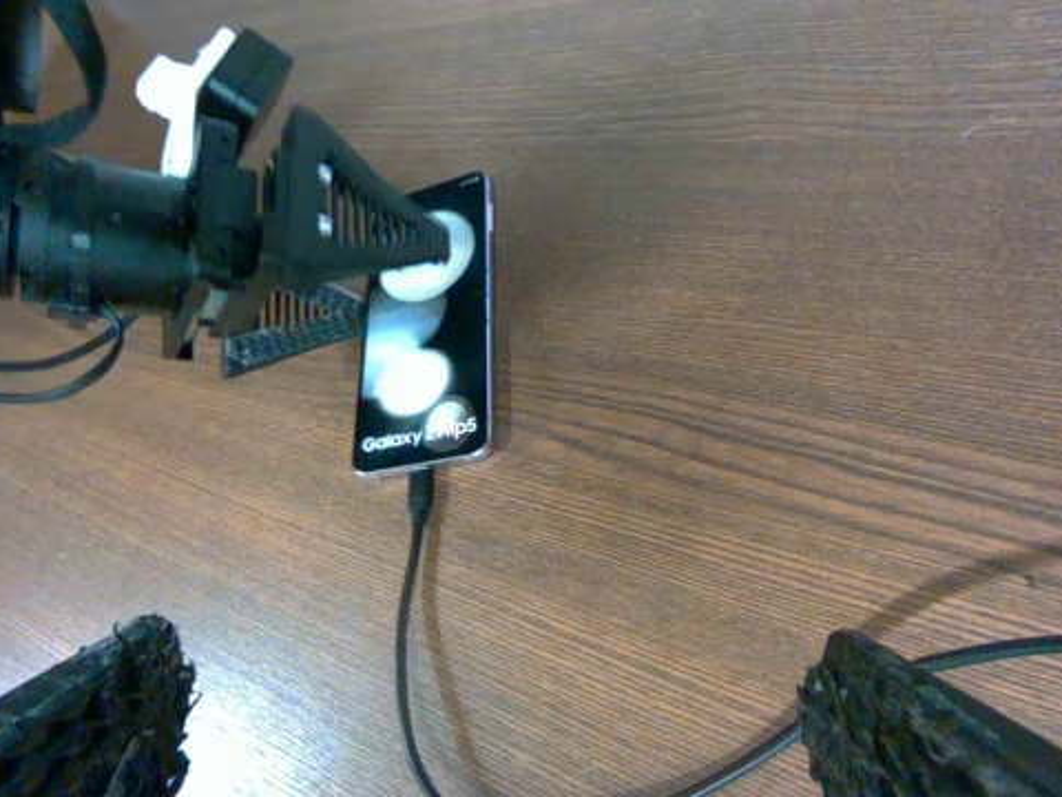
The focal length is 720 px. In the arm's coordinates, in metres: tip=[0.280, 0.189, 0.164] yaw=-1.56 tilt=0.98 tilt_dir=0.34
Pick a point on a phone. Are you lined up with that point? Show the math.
Phone: at (425, 373)
Going straight down, the gripper lands at: (735, 726)
Gap right in the picture ≈ -0.123 m
Gap up in the picture ≈ 0.156 m
Picture right, in the arm's axes = (cos(yaw), sin(yaw)) = (cos(-1.56), sin(-1.56)) = (0.011, -1.000)
Picture up, in the arm's axes = (-sin(yaw), cos(yaw)) = (1.000, 0.011)
Move = gap right * picture right + gap up * picture up = -0.123 * (0.011, -1.000) + 0.156 * (1.000, 0.011) = (0.155, 0.125) m
New position = tip + move = (0.280, 0.189) + (0.155, 0.125) = (0.435, 0.314) m
Distance to move = sqrt(0.155^2 + 0.125^2) = 0.199 m
Lined up (within 0.02 m)? 0.199 >= 0.02, so no
